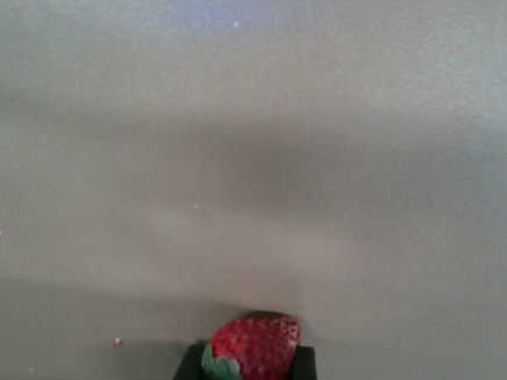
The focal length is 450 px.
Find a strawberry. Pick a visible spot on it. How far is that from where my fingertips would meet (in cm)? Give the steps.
Where the fingertips would meet: pixel (252, 373), depth ~ 16.4 cm
Strawberry: pixel (249, 353), depth ~ 14.0 cm
Ahead = object depth - fingertip depth = 14.0 - 16.4 = -2.4 cm
Right of the fingertips ~ 0.1 cm
Down from the fingertips ~ -1.5 cm
Distance = sqrt(ahead**2 + right**2 + down**2) = sqrt((-2.4)**2 + 0.1**2 + (-1.5)**2) = 2.8 cm
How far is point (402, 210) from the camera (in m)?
0.152
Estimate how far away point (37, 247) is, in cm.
14.4
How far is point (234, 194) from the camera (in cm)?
14.5
